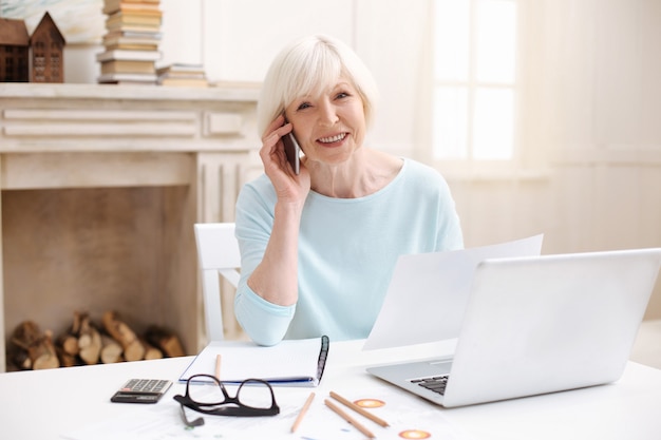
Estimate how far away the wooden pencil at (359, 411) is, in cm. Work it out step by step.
Opposite edges: (329, 392), (388, 426)
True size across the line of sight ≈ 9.2 cm
Size in the image = √((388 - 329)² + (426 - 392)²) = 68 px
Focal length ≈ 830 px
Depth = focal length · true size / size in the image = 830 · 9.2 / 68 = 112.3 cm
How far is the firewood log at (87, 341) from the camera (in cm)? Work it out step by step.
Opposite edges: (83, 312), (92, 364)
True size across the line of sight ≈ 20.5 cm
Size in the image = √((92 - 83)² + (364 - 312)²) = 53 px
Depth = focal length · true size / size in the image = 830 · 20.5 / 53 = 321.0 cm
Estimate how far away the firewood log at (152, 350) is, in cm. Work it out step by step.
Opposite edges: (140, 339), (162, 358)
True size across the line of sight ≈ 11.5 cm
Size in the image = √((162 - 140)² + (358 - 339)²) = 29 px
Depth = focal length · true size / size in the image = 830 · 11.5 / 29 = 329.1 cm
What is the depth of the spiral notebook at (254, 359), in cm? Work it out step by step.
Opposite edges: (191, 362), (326, 361)
True size across the line of sight ≈ 22.3 cm
Size in the image = √((326 - 191)² + (362 - 361)²) = 135 px
Depth = focal length · true size / size in the image = 830 · 22.3 / 135 = 137.1 cm
